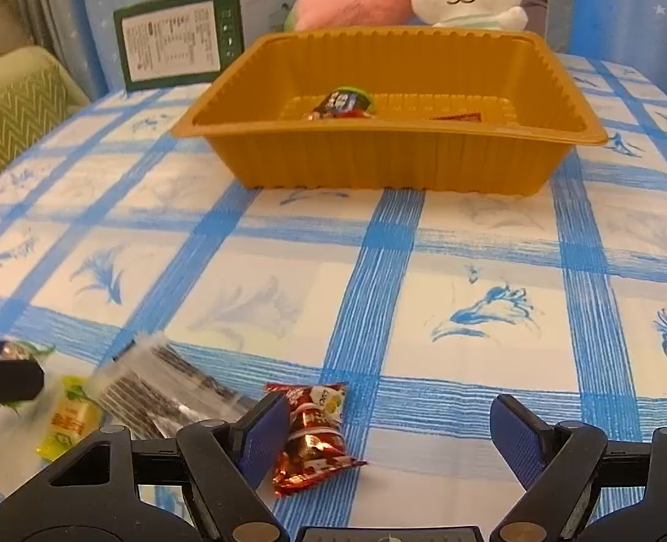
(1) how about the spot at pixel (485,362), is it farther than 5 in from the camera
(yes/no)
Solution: yes
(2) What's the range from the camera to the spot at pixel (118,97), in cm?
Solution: 57 cm
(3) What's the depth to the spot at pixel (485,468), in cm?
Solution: 15 cm
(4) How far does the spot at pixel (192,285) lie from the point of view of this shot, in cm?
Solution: 25 cm
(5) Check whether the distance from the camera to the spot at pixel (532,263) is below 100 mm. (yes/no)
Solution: no
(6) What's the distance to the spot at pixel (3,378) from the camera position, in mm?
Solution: 152 mm
